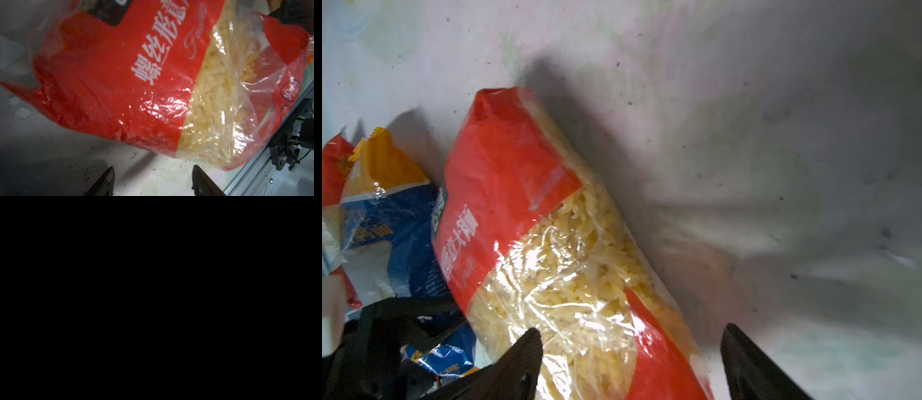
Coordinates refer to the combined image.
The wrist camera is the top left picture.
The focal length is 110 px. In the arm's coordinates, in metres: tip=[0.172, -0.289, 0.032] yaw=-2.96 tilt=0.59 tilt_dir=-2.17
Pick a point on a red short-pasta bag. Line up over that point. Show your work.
Red short-pasta bag: pixel (135, 76)
Where the gripper would land: (143, 158)
Gap right in the image ≈ -0.020 m
Gap up in the image ≈ 0.069 m
Image right, in the arm's axes = (cos(yaw), sin(yaw)) = (cos(-2.96), sin(-2.96)) = (-0.984, -0.181)
Image up, in the arm's axes = (-sin(yaw), cos(yaw)) = (0.181, -0.984)
Move = gap right · image right + gap up · image up = -0.020 · (-0.984, -0.181) + 0.069 · (0.181, -0.984) = (0.032, -0.064) m
Goal = tip + move = (0.172, -0.289) + (0.032, -0.064) = (0.204, -0.353) m
Length of the move = √(0.032² + (-0.064)²) = 0.072 m
Lined up before the move (within 0.02 m)? 0.072 ≥ 0.02, so no
